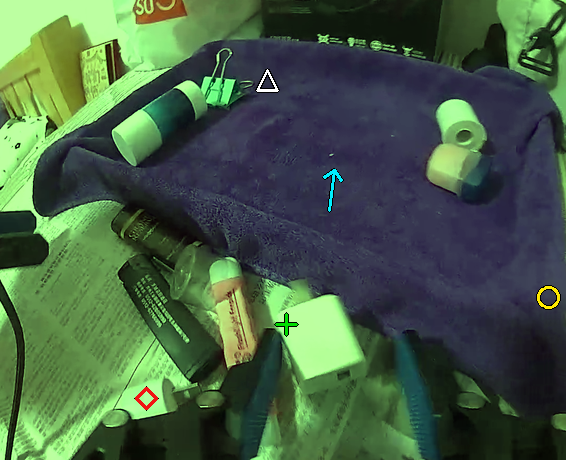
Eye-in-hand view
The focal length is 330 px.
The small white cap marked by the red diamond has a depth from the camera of 4.1 in.
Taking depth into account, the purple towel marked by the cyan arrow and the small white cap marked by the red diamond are 6.2 in apart.
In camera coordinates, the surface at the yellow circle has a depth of 3.4 in.
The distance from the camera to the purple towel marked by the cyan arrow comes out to 7.6 in.
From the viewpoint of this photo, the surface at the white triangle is 11.4 in away.
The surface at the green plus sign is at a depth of 4.5 in.
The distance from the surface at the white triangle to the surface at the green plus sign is 9.9 in.
